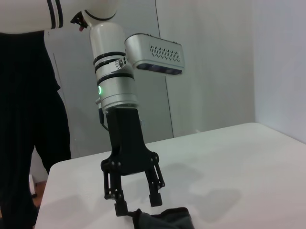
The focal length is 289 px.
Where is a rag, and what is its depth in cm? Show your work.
Position in the image: (162, 220)
Edge pixels: (133, 217), (190, 217)
Apparent size = 190 - 133 = 57 px
Physical size: about 8.8 cm
Depth = focal length * physical size / apparent size = 289 * 8.8 / 57 = 44.6 cm
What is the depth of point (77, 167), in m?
0.691
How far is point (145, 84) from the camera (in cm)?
215.3
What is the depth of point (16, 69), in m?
1.167
